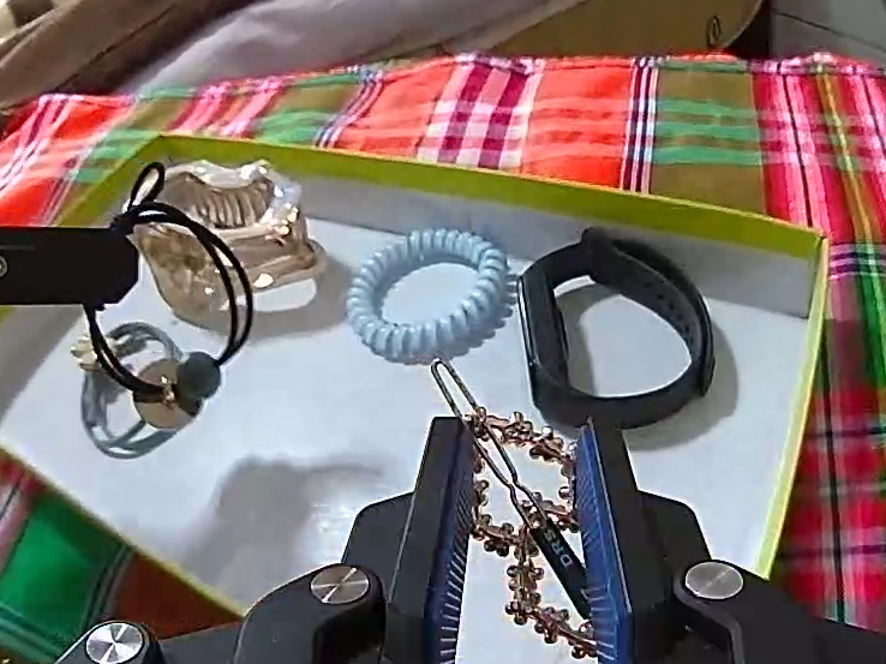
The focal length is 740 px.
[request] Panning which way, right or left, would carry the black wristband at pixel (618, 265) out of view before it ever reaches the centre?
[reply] left
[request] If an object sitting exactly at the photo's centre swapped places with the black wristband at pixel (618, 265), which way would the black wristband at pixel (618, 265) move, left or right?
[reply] left
